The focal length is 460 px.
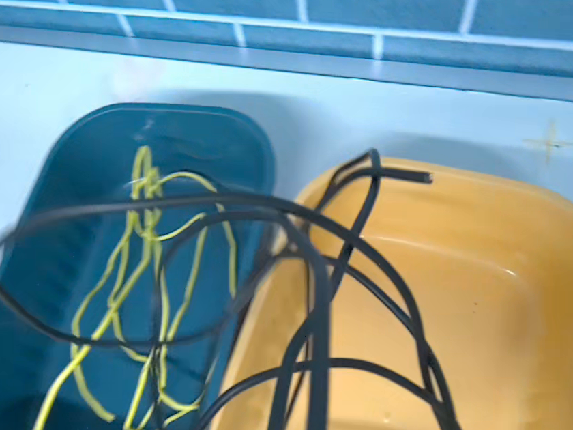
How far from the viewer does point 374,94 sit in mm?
388

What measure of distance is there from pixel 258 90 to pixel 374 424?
26.6 centimetres

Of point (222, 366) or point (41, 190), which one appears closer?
point (222, 366)

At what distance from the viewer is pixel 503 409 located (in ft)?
0.856

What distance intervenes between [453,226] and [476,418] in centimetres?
10.7

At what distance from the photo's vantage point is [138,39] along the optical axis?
488mm

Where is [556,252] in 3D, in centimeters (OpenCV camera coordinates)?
(14.6, 2.2, 26.6)

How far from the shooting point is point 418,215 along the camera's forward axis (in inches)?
11.71

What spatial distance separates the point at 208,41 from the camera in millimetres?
471

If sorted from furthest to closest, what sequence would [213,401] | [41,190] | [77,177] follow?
[77,177] → [41,190] → [213,401]

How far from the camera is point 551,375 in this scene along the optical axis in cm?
25.6

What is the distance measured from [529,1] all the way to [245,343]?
0.291 m

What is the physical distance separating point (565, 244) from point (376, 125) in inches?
6.25

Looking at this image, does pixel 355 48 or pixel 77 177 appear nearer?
pixel 77 177

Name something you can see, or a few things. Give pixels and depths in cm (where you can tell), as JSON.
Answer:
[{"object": "yellow tub", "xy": [571, 373], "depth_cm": 23.6}, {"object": "black cable", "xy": [317, 317]}]

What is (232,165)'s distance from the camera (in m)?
0.337

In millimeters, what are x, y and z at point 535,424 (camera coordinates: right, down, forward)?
(135, 108, 249)

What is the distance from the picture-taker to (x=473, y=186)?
267mm
